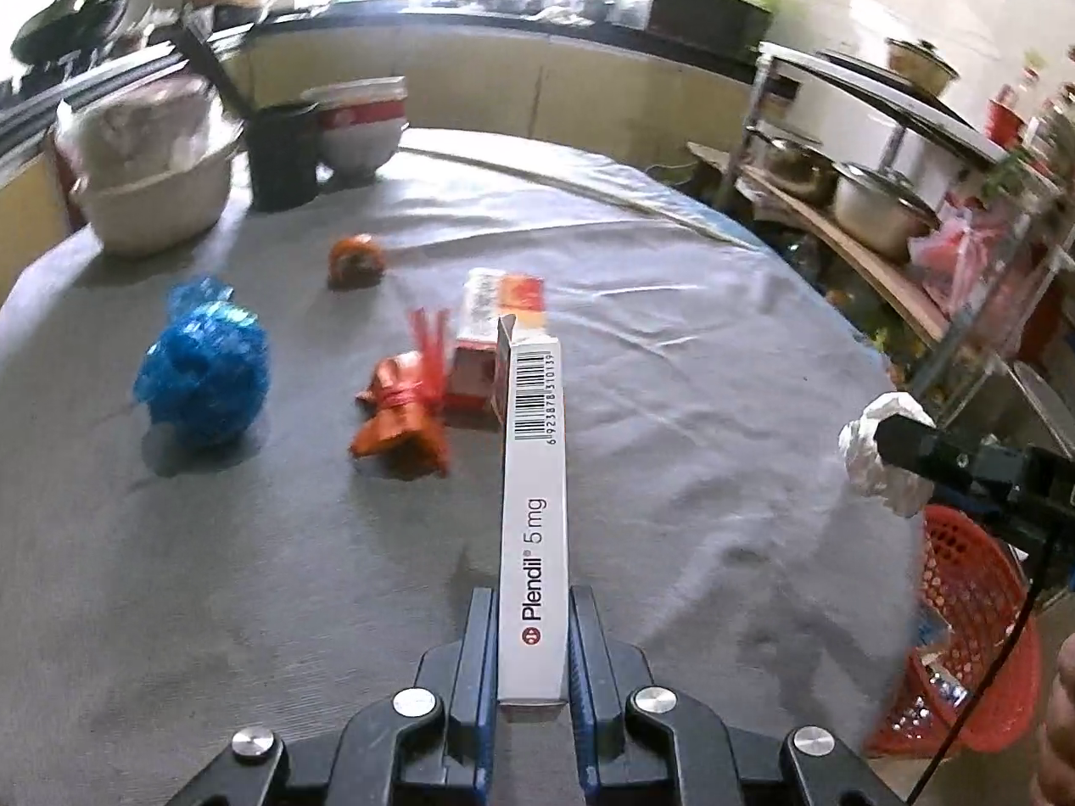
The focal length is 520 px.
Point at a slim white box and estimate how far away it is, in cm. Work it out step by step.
Location: (532, 584)
Opposite edges: (501, 510), (566, 509)
Span in pixels = sqrt((566 - 501)^2 + (510 - 509)^2) = 65 px
Actual span ≈ 1.5 cm
Distance = focal length * actual span / span in pixels = 520 * 1.5 / 65 = 12.0 cm
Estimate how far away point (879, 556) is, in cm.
26.9
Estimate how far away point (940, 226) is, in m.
0.632
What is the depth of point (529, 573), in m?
0.112
